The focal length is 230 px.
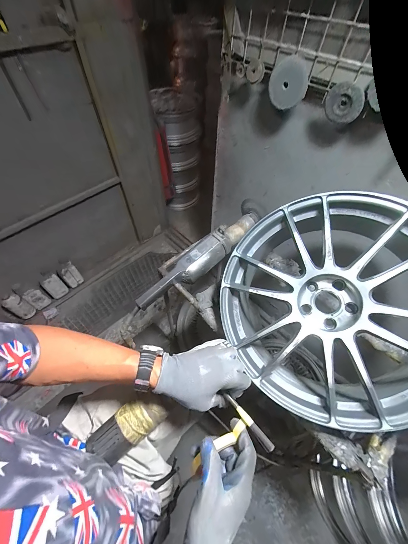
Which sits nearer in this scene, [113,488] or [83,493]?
[83,493]

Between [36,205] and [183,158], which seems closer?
[36,205]

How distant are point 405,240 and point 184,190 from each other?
1.60 m

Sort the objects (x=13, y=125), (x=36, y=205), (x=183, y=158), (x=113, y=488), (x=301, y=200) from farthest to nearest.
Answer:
1. (x=183, y=158)
2. (x=36, y=205)
3. (x=13, y=125)
4. (x=301, y=200)
5. (x=113, y=488)

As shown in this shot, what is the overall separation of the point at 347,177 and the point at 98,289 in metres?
1.40

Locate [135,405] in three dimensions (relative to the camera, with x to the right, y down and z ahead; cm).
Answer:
(-11.9, 23.2, 39.2)

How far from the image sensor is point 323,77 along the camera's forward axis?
1.830ft

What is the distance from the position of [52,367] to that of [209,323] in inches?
16.01

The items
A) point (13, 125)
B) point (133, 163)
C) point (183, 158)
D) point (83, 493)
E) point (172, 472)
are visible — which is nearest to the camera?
point (83, 493)

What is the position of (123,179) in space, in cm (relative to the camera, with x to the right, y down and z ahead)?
(-46.7, -53.5, 130.9)

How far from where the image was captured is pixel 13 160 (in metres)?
0.95

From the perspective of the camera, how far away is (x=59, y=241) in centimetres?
131.5

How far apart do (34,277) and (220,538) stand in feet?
4.93

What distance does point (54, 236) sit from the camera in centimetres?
128.6

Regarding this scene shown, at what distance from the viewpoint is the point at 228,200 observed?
3.515 feet

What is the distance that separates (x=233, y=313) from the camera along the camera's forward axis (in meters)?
0.62

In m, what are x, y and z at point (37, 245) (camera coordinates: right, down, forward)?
(-0.938, -0.148, 1.271)

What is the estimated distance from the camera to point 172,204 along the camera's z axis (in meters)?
1.91

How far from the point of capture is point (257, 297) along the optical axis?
1263mm

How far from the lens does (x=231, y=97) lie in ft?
2.54

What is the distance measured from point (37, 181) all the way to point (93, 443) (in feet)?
3.74

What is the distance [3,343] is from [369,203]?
2.304 feet

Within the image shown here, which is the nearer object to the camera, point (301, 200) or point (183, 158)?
point (301, 200)
